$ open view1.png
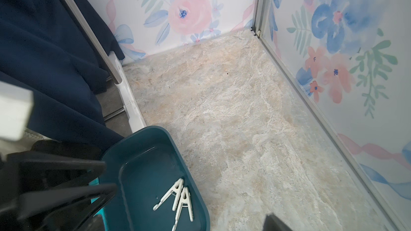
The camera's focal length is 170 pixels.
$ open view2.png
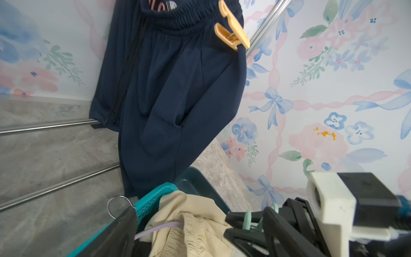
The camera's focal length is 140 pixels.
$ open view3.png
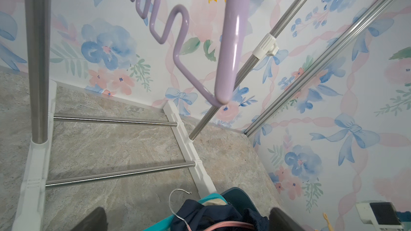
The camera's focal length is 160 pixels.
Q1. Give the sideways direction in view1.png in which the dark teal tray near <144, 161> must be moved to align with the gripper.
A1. right

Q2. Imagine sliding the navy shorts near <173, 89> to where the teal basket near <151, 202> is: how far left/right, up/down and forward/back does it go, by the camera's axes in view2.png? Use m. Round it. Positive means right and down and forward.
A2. -0.07, 0.23, 0.10

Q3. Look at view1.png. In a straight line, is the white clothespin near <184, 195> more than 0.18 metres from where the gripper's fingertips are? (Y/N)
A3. Y

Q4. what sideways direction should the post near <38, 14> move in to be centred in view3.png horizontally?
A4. right

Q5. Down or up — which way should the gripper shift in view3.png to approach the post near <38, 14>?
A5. up

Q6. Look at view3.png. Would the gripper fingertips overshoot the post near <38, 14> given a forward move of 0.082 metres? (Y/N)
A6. N

